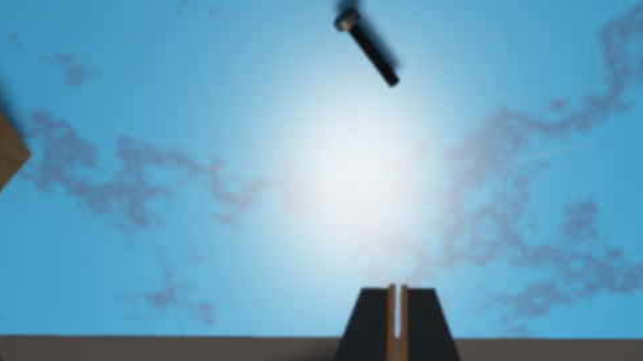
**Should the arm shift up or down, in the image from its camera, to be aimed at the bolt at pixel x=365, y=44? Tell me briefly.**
The gripper should go up.

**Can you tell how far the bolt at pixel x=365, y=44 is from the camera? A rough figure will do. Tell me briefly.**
Somewhere near 9in.

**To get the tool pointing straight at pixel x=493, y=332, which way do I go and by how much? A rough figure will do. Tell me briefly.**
Move 2in to the right and 5in down to align with pixel x=493, y=332.

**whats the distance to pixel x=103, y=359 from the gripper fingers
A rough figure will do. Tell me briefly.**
It measures 9in.

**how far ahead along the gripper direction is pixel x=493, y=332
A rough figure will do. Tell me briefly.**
Close to 4in.

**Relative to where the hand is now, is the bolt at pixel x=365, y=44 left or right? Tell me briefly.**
Left, that's it.

